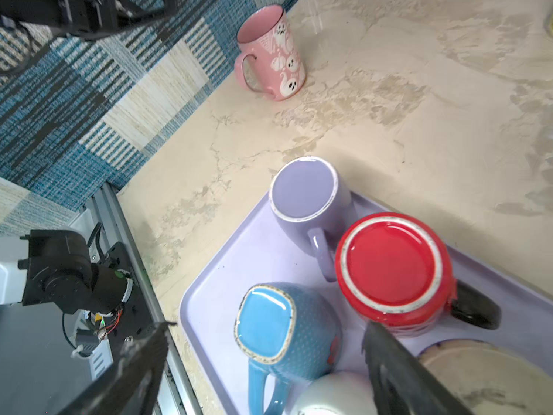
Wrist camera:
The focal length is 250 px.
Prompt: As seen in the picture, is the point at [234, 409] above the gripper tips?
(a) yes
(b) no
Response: b

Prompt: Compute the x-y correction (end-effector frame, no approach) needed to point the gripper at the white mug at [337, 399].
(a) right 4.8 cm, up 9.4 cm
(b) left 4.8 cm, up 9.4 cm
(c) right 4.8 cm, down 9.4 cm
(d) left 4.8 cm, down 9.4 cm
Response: c

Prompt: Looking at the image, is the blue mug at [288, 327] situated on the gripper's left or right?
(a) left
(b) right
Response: b

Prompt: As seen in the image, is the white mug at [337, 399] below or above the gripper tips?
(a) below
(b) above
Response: a

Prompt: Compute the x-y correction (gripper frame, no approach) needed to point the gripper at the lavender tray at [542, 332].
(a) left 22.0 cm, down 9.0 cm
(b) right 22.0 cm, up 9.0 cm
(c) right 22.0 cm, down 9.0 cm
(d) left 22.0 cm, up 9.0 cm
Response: c

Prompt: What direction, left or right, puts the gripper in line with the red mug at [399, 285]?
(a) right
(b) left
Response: a

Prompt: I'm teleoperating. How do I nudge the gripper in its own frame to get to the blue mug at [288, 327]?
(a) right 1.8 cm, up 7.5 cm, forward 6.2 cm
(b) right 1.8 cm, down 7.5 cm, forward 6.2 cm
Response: b

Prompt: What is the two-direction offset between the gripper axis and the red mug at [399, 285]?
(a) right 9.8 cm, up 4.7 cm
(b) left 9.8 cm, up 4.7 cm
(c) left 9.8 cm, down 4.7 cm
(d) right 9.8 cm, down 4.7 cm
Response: d

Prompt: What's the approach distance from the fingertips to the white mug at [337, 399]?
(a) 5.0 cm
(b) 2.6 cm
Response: b

